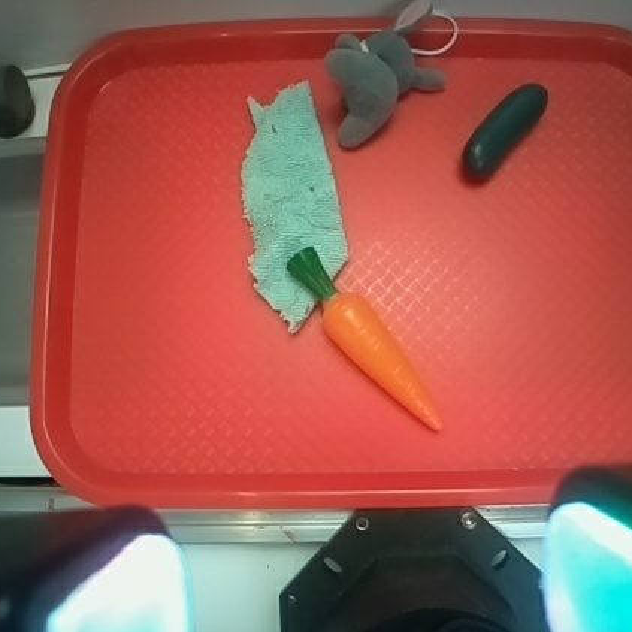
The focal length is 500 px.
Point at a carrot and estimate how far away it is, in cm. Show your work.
Location: (380, 350)
Endpoints: (294, 255), (439, 429)
Size in pixels = √((439 − 294)² + (429 − 255)²) = 226 px
Physical size ≈ 12.8 cm
Depth = focal length × physical size ÷ size in pixels = 500 × 12.8 ÷ 226 = 28.3 cm
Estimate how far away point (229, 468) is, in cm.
28.7
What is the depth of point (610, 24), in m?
0.30
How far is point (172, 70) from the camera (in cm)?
30.7
